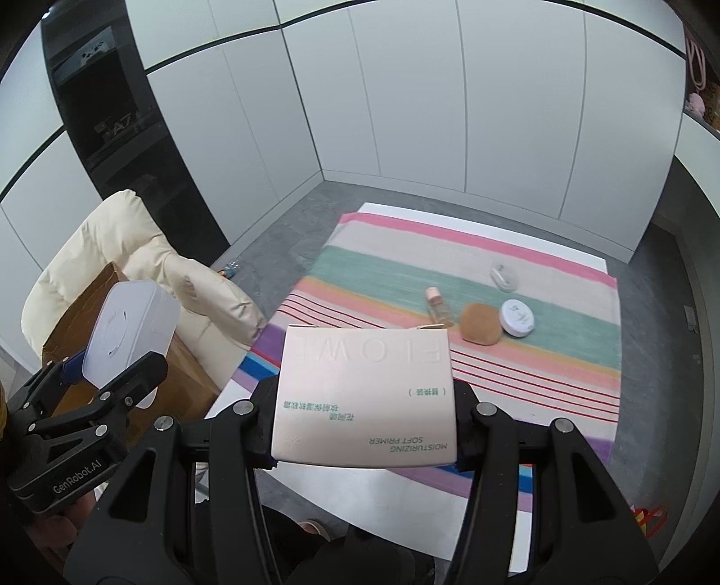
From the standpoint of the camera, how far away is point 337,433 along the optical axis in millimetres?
72

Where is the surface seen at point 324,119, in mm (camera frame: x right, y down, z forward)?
(-199, -903, 1336)

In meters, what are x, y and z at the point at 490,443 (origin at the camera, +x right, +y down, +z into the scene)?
(0.036, 0.044, 0.061)

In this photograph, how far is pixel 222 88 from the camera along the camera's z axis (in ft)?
2.932

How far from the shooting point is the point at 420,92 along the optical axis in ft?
3.126

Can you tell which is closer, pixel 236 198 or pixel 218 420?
pixel 218 420

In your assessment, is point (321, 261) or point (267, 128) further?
point (267, 128)

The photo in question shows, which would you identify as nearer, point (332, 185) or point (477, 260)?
point (477, 260)

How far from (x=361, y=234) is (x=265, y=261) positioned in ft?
2.841

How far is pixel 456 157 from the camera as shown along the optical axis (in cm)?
111.0

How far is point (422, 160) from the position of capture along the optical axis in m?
1.223

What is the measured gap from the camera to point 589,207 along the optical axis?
33.44 inches

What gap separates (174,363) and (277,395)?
0.318 meters

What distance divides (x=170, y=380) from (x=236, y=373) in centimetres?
11.6

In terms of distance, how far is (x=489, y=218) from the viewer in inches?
47.25

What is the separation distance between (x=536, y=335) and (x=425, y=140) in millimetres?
1075

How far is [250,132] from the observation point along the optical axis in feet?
3.730
